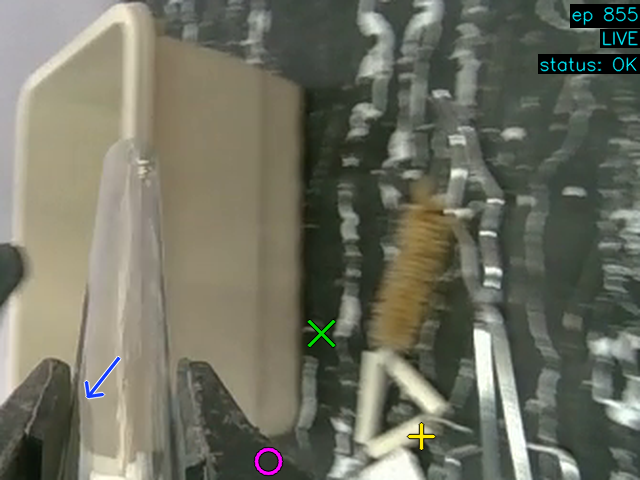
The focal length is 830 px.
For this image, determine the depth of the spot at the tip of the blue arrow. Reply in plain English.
It's about 13.8 cm away.
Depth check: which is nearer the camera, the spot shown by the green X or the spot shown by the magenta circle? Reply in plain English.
The spot shown by the magenta circle.
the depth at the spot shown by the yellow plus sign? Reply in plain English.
The depth is 46.5 cm.
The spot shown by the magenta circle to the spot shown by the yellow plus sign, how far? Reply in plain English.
They're about 38.5 cm apart.
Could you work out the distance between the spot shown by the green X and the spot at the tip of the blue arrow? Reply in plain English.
Around 41.7 cm.
